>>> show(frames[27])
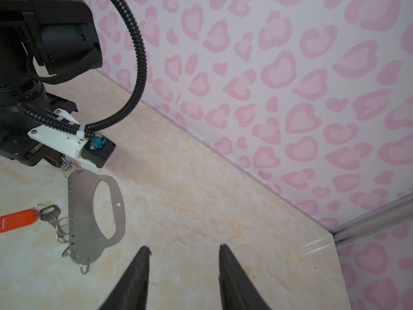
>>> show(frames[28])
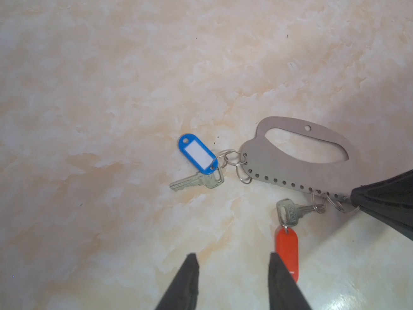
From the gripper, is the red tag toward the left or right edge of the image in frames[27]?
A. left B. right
A
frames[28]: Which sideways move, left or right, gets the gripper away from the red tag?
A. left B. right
A
